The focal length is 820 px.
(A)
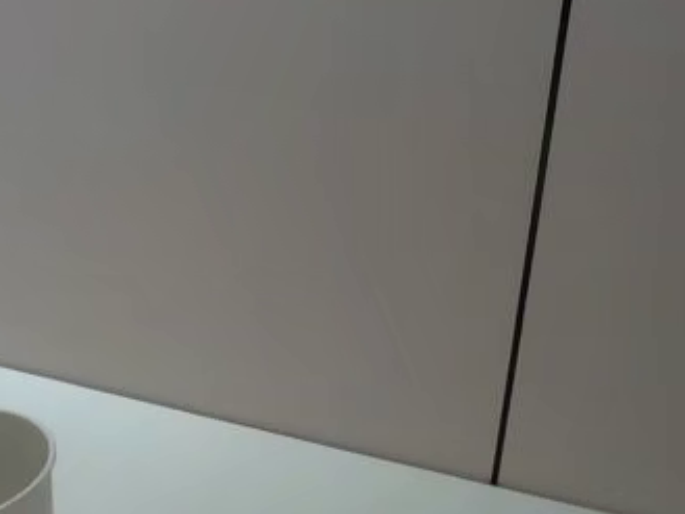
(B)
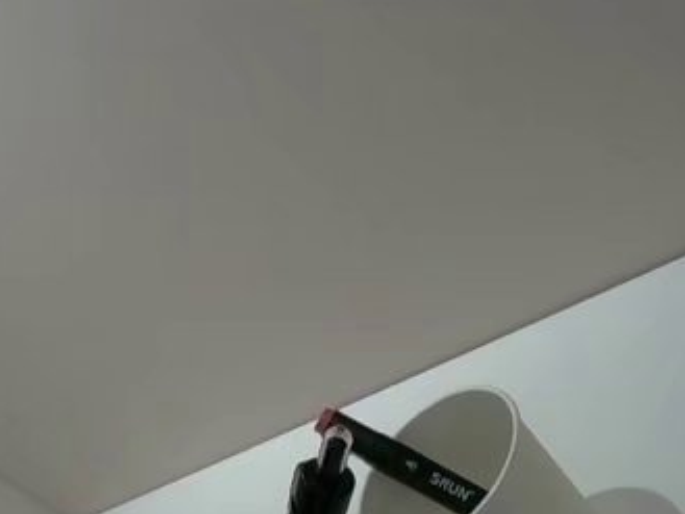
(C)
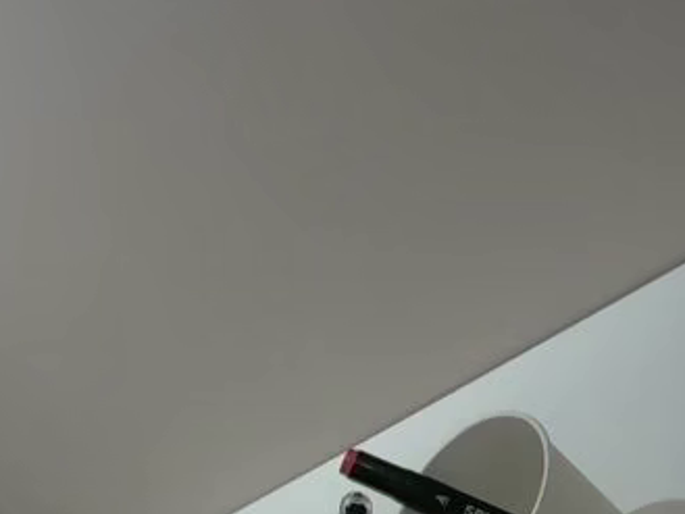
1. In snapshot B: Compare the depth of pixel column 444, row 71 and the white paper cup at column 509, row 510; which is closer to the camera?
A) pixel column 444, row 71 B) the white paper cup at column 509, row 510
B
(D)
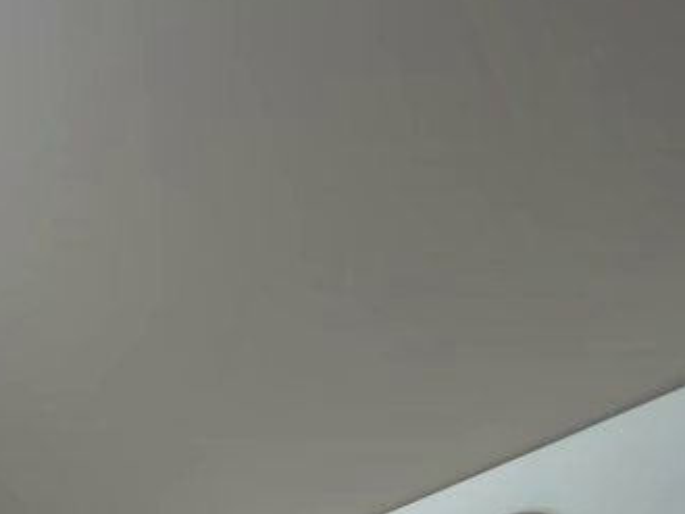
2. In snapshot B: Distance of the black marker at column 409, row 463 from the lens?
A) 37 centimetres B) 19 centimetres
A
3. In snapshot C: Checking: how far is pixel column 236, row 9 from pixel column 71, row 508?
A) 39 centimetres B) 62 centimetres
B
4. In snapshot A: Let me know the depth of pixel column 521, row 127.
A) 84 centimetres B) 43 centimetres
B
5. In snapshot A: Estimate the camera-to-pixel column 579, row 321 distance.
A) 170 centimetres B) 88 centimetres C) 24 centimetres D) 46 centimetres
D
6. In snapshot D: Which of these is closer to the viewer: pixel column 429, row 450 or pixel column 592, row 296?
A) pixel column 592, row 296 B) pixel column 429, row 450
A
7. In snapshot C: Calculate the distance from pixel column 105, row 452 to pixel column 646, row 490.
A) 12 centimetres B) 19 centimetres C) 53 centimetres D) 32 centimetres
C
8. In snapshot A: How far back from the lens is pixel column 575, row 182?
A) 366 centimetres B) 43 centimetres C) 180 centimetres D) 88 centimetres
B
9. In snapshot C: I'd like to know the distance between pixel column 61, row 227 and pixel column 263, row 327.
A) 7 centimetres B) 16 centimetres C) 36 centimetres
B
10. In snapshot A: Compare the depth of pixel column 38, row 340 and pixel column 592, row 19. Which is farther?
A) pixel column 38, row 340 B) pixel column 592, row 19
A
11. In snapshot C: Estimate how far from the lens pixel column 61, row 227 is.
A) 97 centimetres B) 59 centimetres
B
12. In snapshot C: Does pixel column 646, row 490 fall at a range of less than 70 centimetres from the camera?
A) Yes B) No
A
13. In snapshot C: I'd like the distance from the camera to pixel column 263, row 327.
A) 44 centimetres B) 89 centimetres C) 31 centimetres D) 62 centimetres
D
